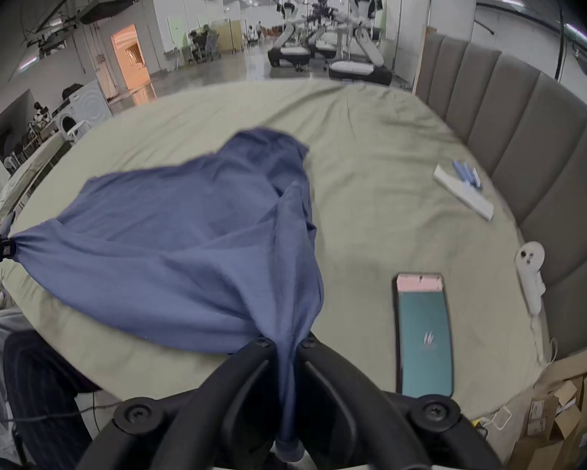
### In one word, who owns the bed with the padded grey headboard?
Unknown

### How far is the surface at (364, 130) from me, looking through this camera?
44.9 cm

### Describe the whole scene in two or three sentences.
A gripper holds a bunched-up piece of blue fabric over a bed with a pale greenish-beige sheet and a padded grey headboard. A few small items lie on the bed, including a flat teal and pink object with a dark edge. Behind it is a large indoor space with a shiny floor, equipment and an orange-lit doorway.

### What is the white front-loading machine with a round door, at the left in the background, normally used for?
Washing or drying clothes

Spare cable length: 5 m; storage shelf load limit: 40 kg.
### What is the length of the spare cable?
5 m

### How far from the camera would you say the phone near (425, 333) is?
19.0 cm

